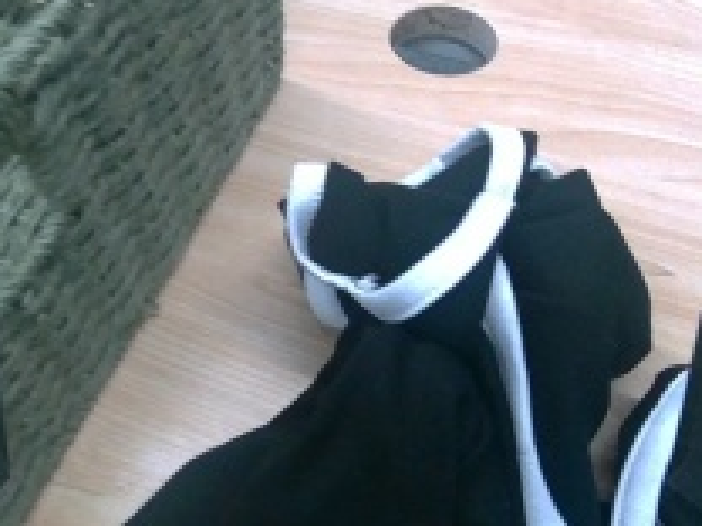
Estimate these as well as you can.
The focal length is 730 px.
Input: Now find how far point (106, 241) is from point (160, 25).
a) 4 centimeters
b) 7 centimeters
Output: b) 7 centimeters
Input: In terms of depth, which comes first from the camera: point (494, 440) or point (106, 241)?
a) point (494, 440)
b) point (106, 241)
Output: a) point (494, 440)
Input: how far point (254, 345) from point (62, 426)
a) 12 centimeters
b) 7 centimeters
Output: b) 7 centimeters
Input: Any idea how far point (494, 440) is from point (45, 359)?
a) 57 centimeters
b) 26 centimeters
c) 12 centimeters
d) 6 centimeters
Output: c) 12 centimeters
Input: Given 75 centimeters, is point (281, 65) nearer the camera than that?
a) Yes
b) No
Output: a) Yes
